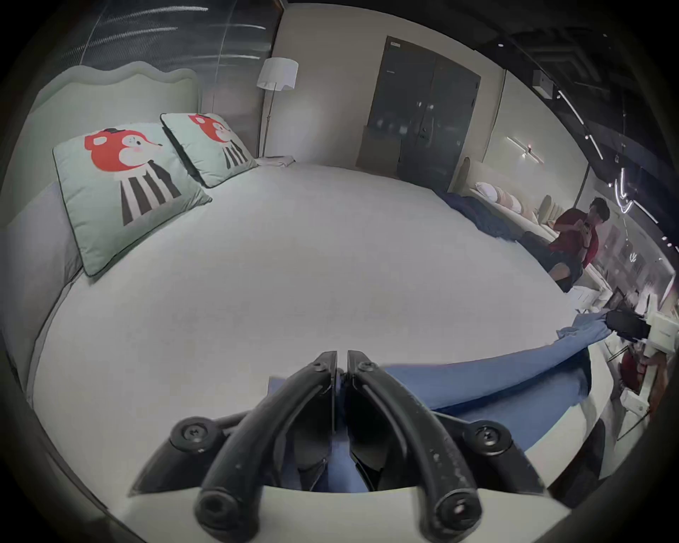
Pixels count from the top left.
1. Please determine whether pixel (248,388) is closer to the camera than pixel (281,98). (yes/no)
yes
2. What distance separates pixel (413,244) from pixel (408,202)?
0.389 meters
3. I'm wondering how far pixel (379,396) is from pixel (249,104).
2.571 meters
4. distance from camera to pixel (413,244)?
0.481 meters
